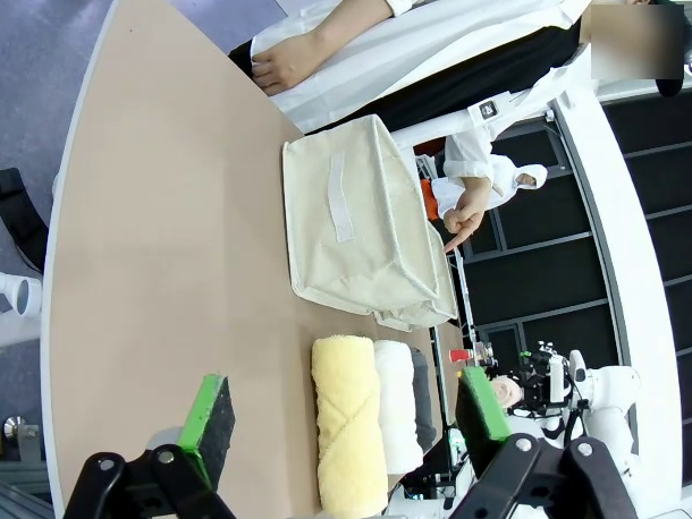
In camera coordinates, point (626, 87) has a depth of 355.4cm.
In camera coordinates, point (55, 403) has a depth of 18.1cm.
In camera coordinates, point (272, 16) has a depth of 236.5cm.
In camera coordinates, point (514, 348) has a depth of 388.6cm.
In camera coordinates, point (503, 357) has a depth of 391.6cm.
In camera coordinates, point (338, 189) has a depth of 49.7cm.
